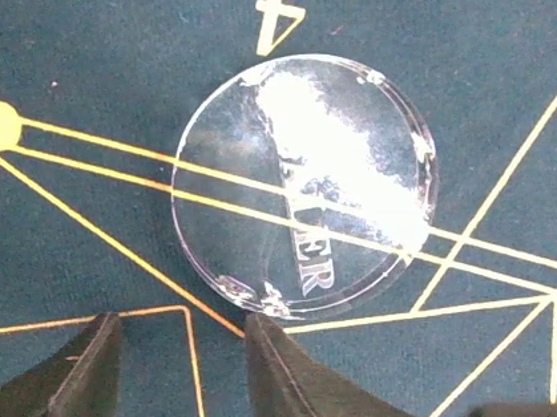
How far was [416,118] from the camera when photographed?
0.145 meters

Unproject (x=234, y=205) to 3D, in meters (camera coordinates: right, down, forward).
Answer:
(-0.011, -0.001, 0.142)

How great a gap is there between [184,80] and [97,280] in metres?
0.055

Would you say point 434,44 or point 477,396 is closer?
point 434,44

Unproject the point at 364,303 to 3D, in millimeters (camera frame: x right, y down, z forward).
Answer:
(22, 25, 155)

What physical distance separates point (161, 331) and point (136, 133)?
0.052 m

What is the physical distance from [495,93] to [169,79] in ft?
0.258

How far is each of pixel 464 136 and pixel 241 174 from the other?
0.183 feet

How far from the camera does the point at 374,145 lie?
14.4 centimetres

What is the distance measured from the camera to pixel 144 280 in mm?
144

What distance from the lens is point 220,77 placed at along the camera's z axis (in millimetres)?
137

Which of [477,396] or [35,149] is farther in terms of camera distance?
[477,396]

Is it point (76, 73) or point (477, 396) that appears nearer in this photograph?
point (76, 73)

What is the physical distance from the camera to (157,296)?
0.146 meters

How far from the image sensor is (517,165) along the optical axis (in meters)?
0.153

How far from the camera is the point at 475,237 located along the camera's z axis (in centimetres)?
15.6

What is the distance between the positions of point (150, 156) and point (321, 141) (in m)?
0.041

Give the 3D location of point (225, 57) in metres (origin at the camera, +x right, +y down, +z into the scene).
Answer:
(-0.013, -0.035, 0.136)

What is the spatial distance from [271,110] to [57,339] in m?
0.081

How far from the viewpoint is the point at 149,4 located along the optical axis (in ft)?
0.429

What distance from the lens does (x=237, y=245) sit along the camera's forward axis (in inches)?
5.70
